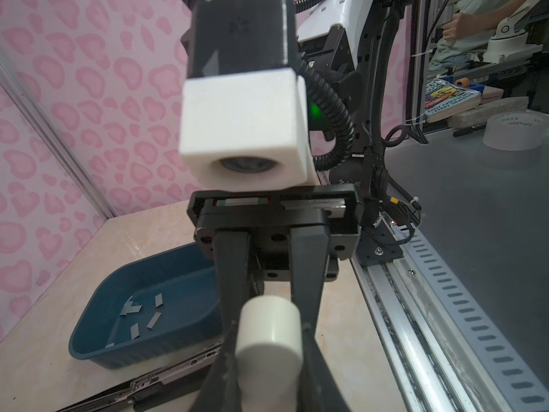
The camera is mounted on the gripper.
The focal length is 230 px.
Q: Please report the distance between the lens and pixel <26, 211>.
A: 57 centimeters
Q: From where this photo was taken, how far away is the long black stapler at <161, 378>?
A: 30 centimeters
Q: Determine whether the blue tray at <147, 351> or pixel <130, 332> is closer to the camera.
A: The blue tray at <147, 351>
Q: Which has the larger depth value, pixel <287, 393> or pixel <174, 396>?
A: Pixel <174, 396>
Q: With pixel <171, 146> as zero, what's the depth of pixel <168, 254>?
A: -27 centimeters
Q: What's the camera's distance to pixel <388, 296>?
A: 35 centimeters
